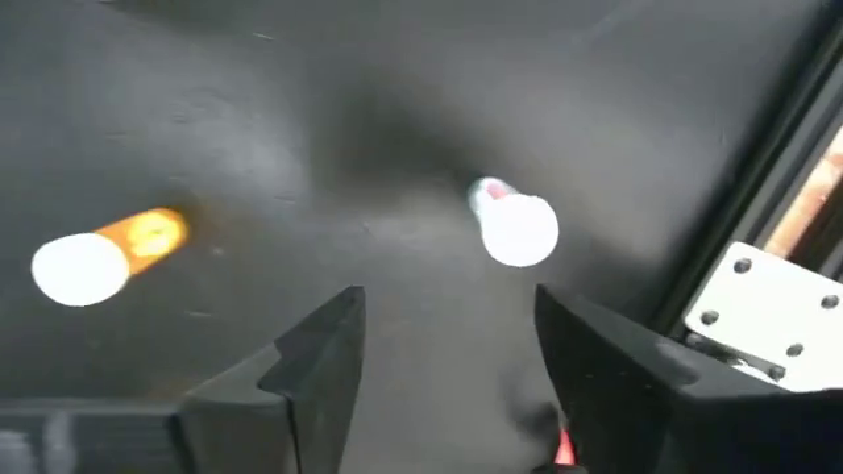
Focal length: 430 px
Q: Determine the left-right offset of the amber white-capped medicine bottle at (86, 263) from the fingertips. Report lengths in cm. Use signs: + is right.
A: -13.4
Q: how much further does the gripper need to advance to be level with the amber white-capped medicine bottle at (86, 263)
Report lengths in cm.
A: 4.7
